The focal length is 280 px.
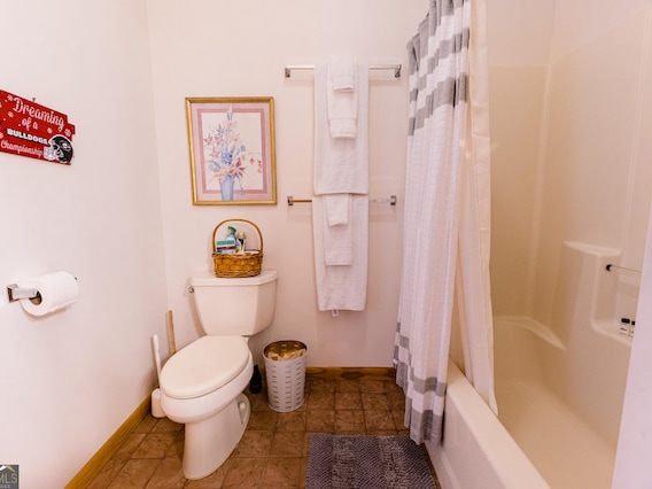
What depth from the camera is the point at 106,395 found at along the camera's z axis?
1215mm

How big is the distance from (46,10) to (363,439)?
2.17 meters

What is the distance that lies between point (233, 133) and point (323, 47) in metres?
0.70

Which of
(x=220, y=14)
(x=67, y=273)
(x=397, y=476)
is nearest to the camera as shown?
(x=67, y=273)

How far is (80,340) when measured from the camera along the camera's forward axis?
1.08 m

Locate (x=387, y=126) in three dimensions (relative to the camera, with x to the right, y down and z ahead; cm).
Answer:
(35, -68, 164)

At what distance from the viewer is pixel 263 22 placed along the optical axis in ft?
5.02

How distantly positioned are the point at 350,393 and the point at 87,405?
130cm

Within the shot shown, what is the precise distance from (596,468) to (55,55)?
2521mm

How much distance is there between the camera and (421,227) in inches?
45.6

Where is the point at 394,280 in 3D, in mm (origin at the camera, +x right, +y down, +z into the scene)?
(417, 224, 1757)

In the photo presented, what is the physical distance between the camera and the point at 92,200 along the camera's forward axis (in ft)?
3.75

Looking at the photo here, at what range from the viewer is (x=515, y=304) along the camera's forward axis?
174cm

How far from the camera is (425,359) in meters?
1.12

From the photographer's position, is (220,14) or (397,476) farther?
(220,14)

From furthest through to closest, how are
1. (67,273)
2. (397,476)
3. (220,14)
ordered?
(220,14), (397,476), (67,273)

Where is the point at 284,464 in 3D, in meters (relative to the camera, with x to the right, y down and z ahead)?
(-0.19, 0.97, 1.23)

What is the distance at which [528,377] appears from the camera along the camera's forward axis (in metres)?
1.56

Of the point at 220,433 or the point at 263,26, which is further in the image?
the point at 263,26

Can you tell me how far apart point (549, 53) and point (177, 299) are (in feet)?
8.49

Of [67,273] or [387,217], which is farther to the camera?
[387,217]

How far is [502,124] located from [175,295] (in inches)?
86.4

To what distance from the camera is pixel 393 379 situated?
6.00 feet
